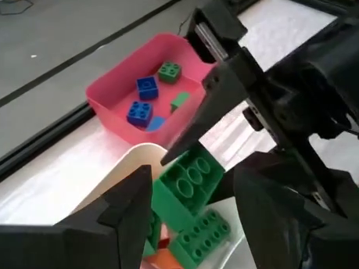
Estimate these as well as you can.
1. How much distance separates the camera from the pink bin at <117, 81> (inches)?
About 15.0 inches.
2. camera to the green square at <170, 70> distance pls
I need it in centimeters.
About 43.0 centimeters.
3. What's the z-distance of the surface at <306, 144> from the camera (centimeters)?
About 18.1 centimeters.
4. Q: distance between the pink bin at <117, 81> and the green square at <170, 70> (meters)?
About 0.096 meters.
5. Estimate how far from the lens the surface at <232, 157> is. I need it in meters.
About 0.361 meters.
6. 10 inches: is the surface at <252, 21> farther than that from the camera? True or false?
True.
